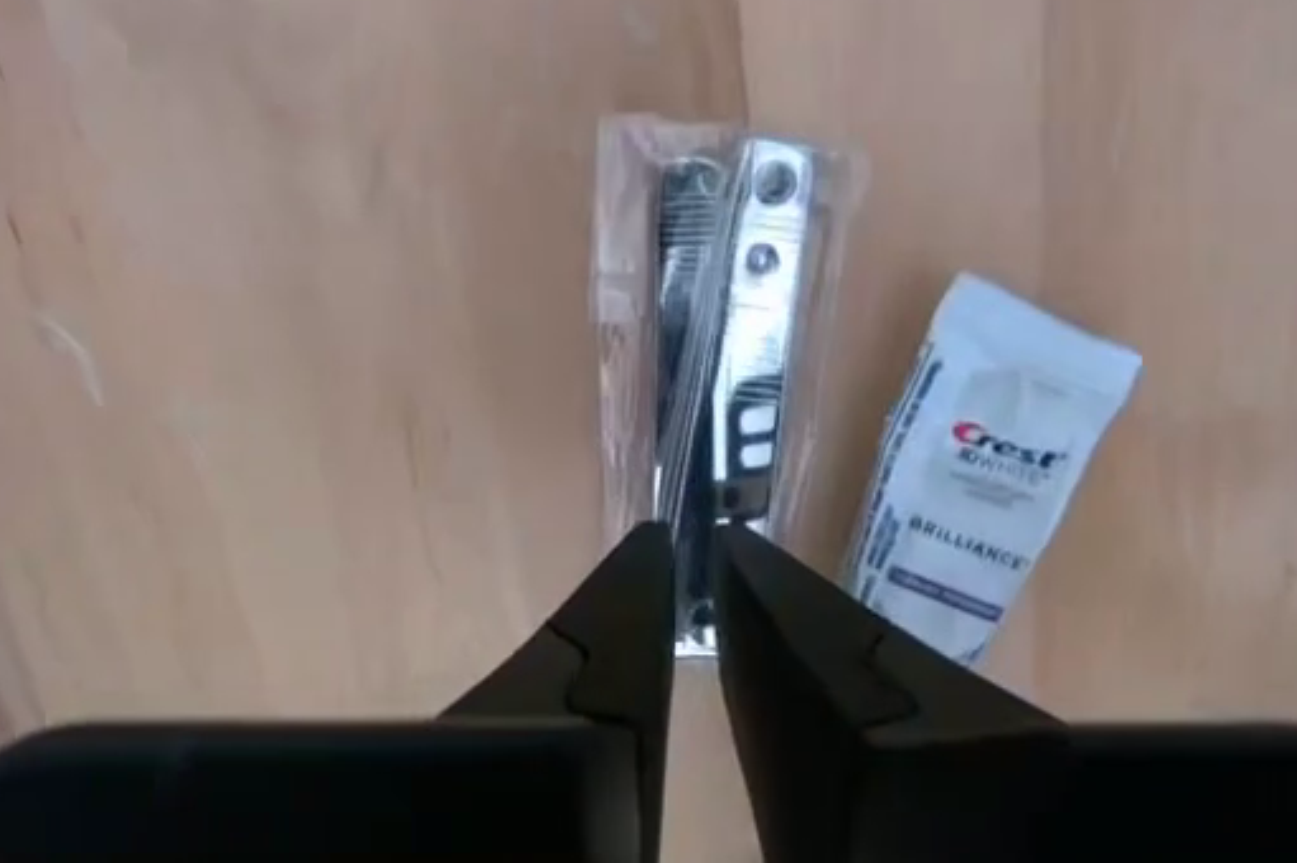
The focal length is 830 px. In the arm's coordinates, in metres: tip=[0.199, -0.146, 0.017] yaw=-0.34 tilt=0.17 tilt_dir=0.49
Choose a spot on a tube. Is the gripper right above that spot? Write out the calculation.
Tube: pixel (988, 468)
Where the gripper would land: (669, 515)
Gap right in the picture ≈ 0.049 m
Gap up in the picture ≈ 0.008 m
Picture right, in the arm's axes = (cos(yaw), sin(yaw)) = (cos(-0.34), sin(-0.34)) = (0.943, -0.333)
Picture up, in the arm's axes = (-sin(yaw), cos(yaw)) = (0.333, 0.943)
Move = gap right · picture right + gap up · picture up = 0.049 · (0.943, -0.333) + 0.008 · (0.333, 0.943) = (0.049, -0.009) m
Target = tip + move = (0.199, -0.146) + (0.049, -0.009) = (0.248, -0.155) m
Distance to move = √(0.049² + (-0.009)²) = 0.050 m
Lined up (within 0.02 m)? 0.050 ≥ 0.02, so no
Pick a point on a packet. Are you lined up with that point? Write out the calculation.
Packet: pixel (722, 341)
Where the gripper would land: (669, 515)
Gap right in the picture ≈ 0.007 m
Gap up in the picture ≈ 0.028 m
Picture right, in the arm's axes = (cos(yaw), sin(yaw)) = (cos(-0.34), sin(-0.34)) = (0.943, -0.333)
Picture up, in the arm's axes = (-sin(yaw), cos(yaw)) = (0.333, 0.943)
Move = gap right · picture right + gap up · picture up = 0.007 · (0.943, -0.333) + 0.028 · (0.333, 0.943) = (0.016, 0.024) m
Target = tip + move = (0.199, -0.146) + (0.016, 0.024) = (0.215, -0.122) m
Distance to move = √(0.016² + 0.024²) = 0.029 m
Lined up (within 0.02 m)? 0.029 ≥ 0.02, so no
